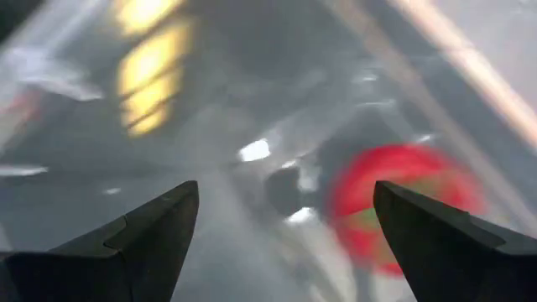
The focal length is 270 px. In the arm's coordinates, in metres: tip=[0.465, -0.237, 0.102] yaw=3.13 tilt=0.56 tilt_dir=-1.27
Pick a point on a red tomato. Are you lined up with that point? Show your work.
Red tomato: pixel (411, 164)
Spot straight below the gripper: (306, 196)
Gap right in the picture ≈ 0.074 m
Gap up in the picture ≈ 0.022 m
Picture right, in the arm's axes = (cos(yaw), sin(yaw)) = (cos(3.13), sin(3.13)) = (-1.000, 0.012)
Picture up, in the arm's axes = (-sin(yaw), cos(yaw)) = (-0.012, -1.000)
Move = gap right × picture right + gap up × picture up = 0.074 × (-1.000, 0.012) + 0.022 × (-0.012, -1.000) = (-0.074, -0.021) m
New position = tip + move = (0.465, -0.237) + (-0.074, -0.021) = (0.391, -0.258) m
Length of the move = √((-0.074)² + (-0.021)²) = 0.077 m
Lined up (within 0.02 m)? 0.077 ≥ 0.02, so no
